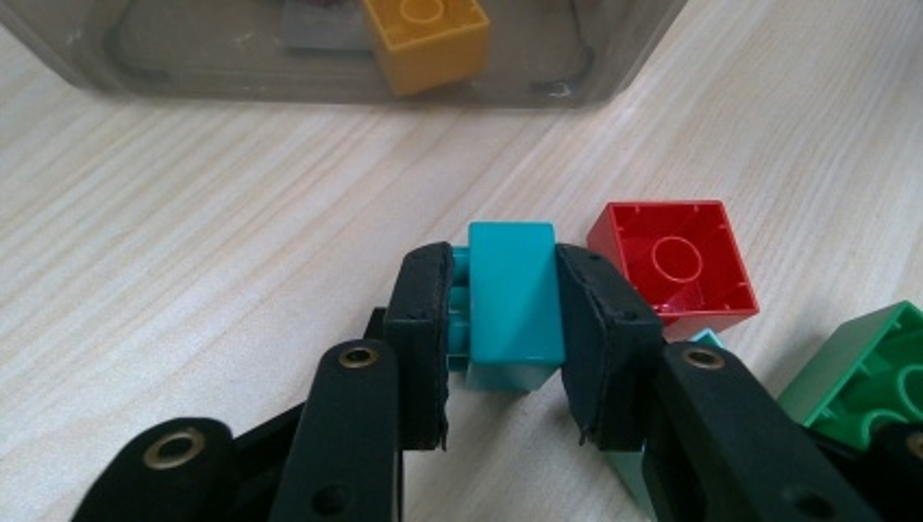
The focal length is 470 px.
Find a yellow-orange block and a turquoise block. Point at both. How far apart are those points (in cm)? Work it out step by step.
Yellow-orange block: pixel (432, 33), depth ≈ 13.1 cm
Turquoise block: pixel (514, 303), depth ≈ 9.2 cm
Gap across the image ≈ 7.4 cm
Depth gap = 13.1 − 9.2 = 3.9 cm
Distance = √(gap across the image² + depth gap²) = √(7.4² + 3.9²) = 8.4 cm
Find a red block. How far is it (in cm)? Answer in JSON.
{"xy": [665, 240], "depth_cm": 12.0}
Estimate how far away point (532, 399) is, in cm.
12.3
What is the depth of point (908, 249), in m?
0.151
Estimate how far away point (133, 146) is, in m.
0.148
